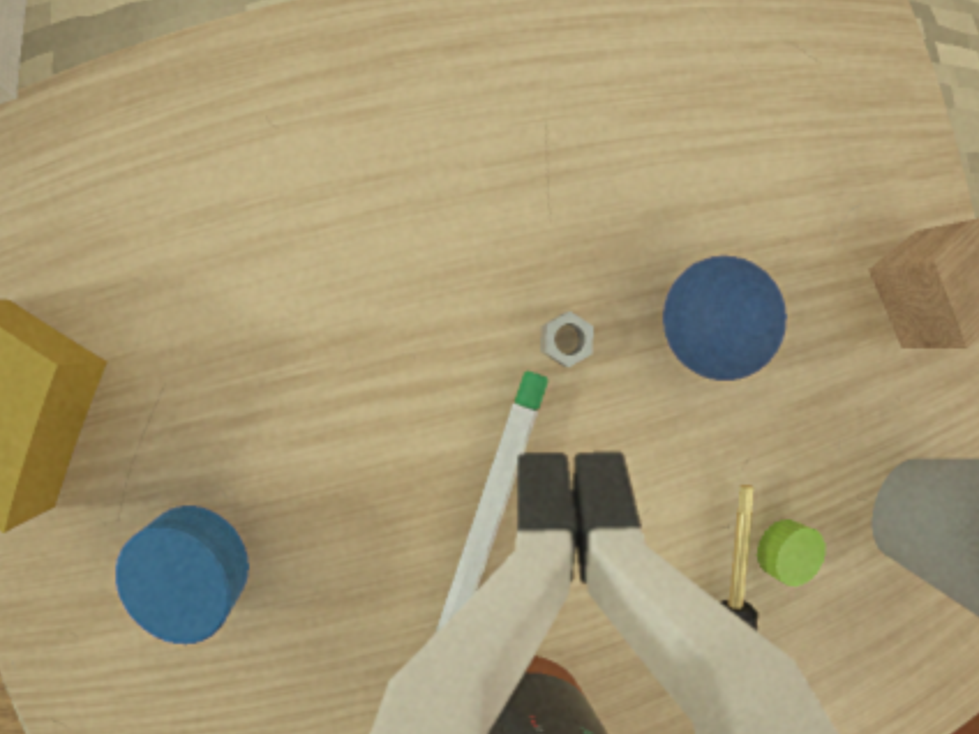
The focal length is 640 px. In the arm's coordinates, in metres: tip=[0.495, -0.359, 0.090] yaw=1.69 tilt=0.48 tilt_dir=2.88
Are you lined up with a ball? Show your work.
Ball: at (723, 317)
Going straight down, the gripper lands at: (489, 420)
Gap right in the picture ~ 0.067 m
Gap up in the picture ~ 0.034 m
Picture right, in the arm's axes = (cos(yaw), sin(yaw)) = (cos(1.69), sin(1.69)) = (-0.119, 0.993)
Picture up, in the arm's axes = (-sin(yaw), cos(yaw)) = (-0.993, -0.119)
Move = gap right * picture right + gap up * picture up = 0.067 * (-0.119, 0.993) + 0.034 * (-0.993, -0.119) = (-0.042, 0.062) m
Target = tip + move = (0.495, -0.359) + (-0.042, 0.062) = (0.453, -0.297) m
Distance to move = sqrt((-0.042)**2 + 0.062**2) = 0.075 m
Lined up (within 0.02 m)? 0.075 >= 0.02, so no
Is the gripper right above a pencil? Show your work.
Pencil: at (495, 492)
Going straight down, the gripper lands at: (489, 420)
Gap right in the picture ~ 0.000 m
Gap up in the picture ~ -0.023 m
Picture right, in the arm's axes = (cos(yaw), sin(yaw)) = (cos(1.69), sin(1.69)) = (-0.119, 0.993)
Picture up, in the arm's axes = (-sin(yaw), cos(yaw)) = (-0.993, -0.119)
Move = gap right * picture right + gap up * picture up = 0.000 * (-0.119, 0.993) + (-0.023) * (-0.993, -0.119) = (0.023, 0.003) m
Target = tip + move = (0.495, -0.359) + (0.023, 0.003) = (0.518, -0.356) m
Distance to move = sqrt(0.023**2 + 0.003**2) = 0.023 m
Lined up (within 0.02 m)? 0.023 >= 0.02, so no
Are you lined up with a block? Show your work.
Block: at (1, 409)
Going straight down, the gripper lands at: (489, 420)
Gap right in the picture ~ -0.157 m
Gap up in the picture ~ 0.009 m
Picture right, in the arm's axes = (cos(yaw), sin(yaw)) = (cos(1.69), sin(1.69)) = (-0.119, 0.993)
Picture up, in the arm's axes = (-sin(yaw), cos(yaw)) = (-0.993, -0.119)
Move = gap right * picture right + gap up * picture up = -0.157 * (-0.119, 0.993) + 0.009 * (-0.993, -0.119) = (0.010, -0.157) m
Target = tip + move = (0.495, -0.359) + (0.010, -0.157) = (0.505, -0.516) m
Distance to move = sqrt(0.010**2 + (-0.157)**2) = 0.157 m
Lined up (within 0.02 m)? 0.157 >= 0.02, so no
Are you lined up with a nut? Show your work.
Nut: at (580, 331)
Going straight down, the gripper lands at: (489, 420)
Gap right in the picture ~ 0.031 m
Gap up in the picture ~ 0.031 m
Picture right, in the arm's axes = (cos(yaw), sin(yaw)) = (cos(1.69), sin(1.69)) = (-0.119, 0.993)
Picture up, in the arm's axes = (-sin(yaw), cos(yaw)) = (-0.993, -0.119)
Move = gap right * picture right + gap up * picture up = 0.031 * (-0.119, 0.993) + 0.031 * (-0.993, -0.119) = (-0.034, 0.027) m
Target = tip + move = (0.495, -0.359) + (-0.034, 0.027) = (0.461, -0.332) m
Distance to move = sqrt((-0.034)**2 + 0.027**2) = 0.043 m
Lined up (within 0.02 m)? 0.043 >= 0.02, so no
